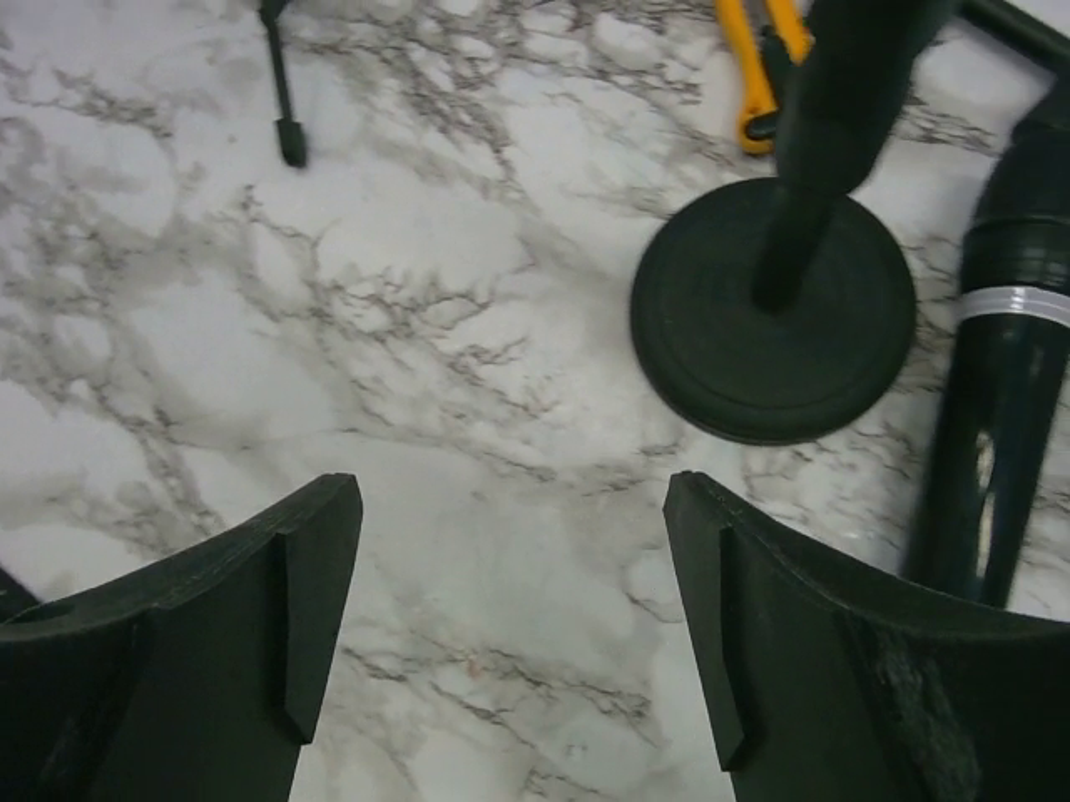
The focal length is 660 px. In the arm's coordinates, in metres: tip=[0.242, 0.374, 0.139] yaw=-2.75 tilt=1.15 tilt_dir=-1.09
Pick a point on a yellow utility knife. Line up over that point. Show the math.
Yellow utility knife: pixel (766, 34)
Spot straight below the gripper: (585, 532)
Gap right in the picture ≈ 0.087 m
Gap up in the picture ≈ 0.206 m
Picture right, in the arm's axes = (cos(yaw), sin(yaw)) = (cos(-2.75), sin(-2.75)) = (-0.924, -0.382)
Picture up, in the arm's axes = (-sin(yaw), cos(yaw)) = (0.382, -0.924)
Move = gap right × picture right + gap up × picture up = 0.087 × (-0.924, -0.382) + 0.206 × (0.382, -0.924) = (-0.002, -0.224) m
Goal = tip + move = (0.242, 0.374) + (-0.002, -0.224) = (0.240, 0.150) m
Length of the move = √((-0.002)² + (-0.224)²) = 0.224 m
Lined up before the move (within 0.02 m)? 0.224 ≥ 0.02, so no
